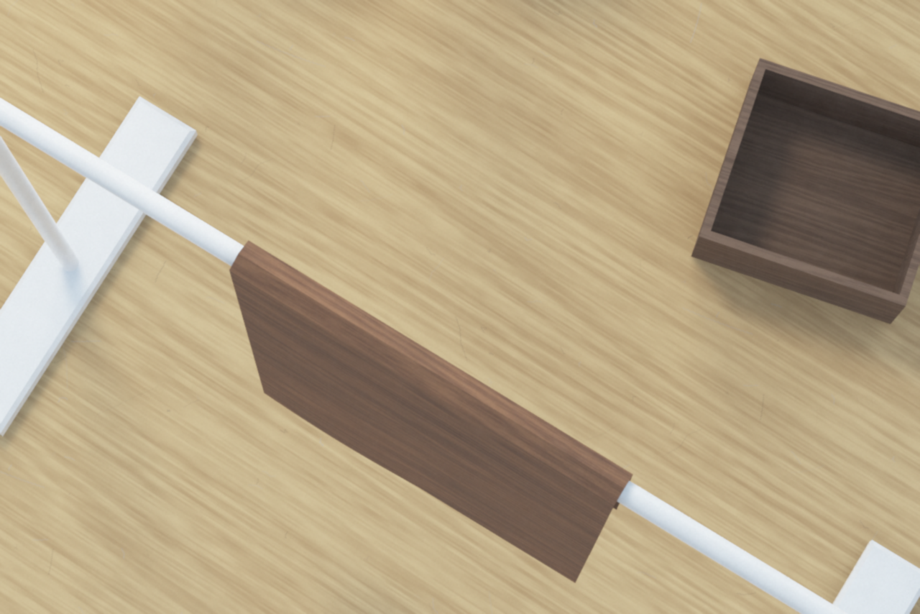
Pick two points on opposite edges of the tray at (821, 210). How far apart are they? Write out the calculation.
Real size ≈ 9.3 cm
Endpoints: (794, 291), (862, 92)
Apparent size = √((862 - 794)² + (291 - 92)²) = 210 px
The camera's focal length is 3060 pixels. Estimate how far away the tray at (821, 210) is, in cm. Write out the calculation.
Depth = focal length × real size / apparent size = 3060 × 9.3 / 210 = 135.5 cm
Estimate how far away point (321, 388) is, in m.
1.146
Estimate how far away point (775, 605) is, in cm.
133.8
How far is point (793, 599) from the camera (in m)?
1.000
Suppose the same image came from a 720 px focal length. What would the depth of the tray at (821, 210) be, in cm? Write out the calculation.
Depth = focal length × real size / apparent size = 720 × 9.3 / 210 = 31.9 cm
